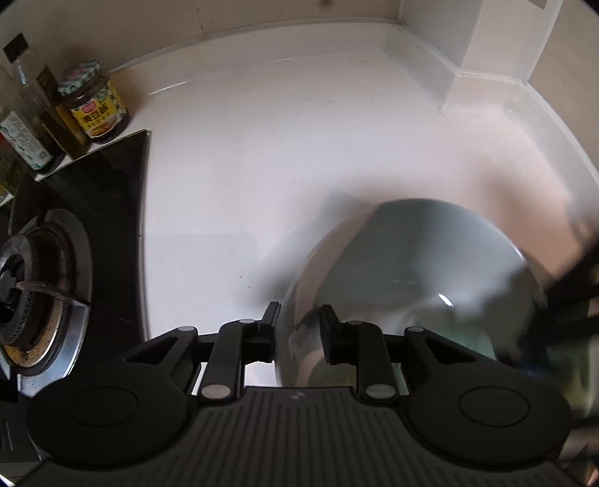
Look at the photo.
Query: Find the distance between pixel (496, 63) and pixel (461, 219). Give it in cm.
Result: 26.9 cm.
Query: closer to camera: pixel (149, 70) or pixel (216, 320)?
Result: Pixel (216, 320).
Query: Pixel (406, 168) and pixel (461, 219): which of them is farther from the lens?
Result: Pixel (406, 168).
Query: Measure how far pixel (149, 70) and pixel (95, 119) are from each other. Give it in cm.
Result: 10.2 cm.
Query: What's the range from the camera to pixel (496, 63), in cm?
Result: 23.0 cm.
